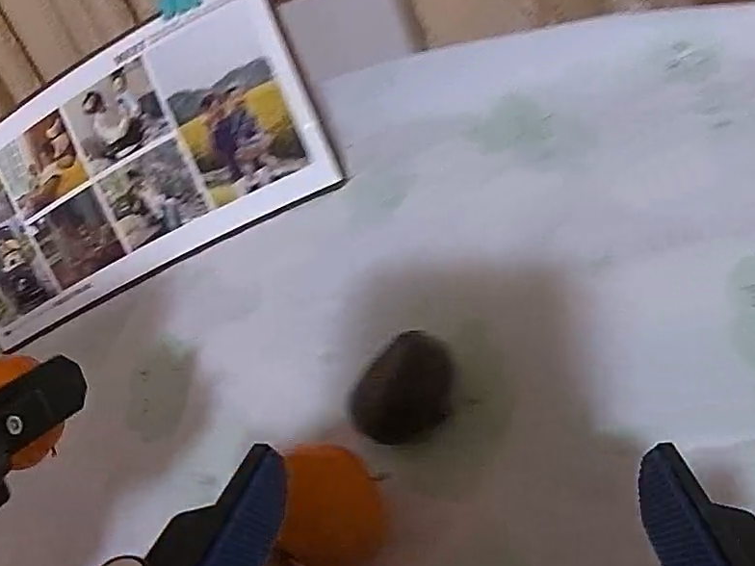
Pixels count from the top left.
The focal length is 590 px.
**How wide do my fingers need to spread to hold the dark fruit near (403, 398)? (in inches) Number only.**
1.6

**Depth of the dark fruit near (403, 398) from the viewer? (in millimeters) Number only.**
186

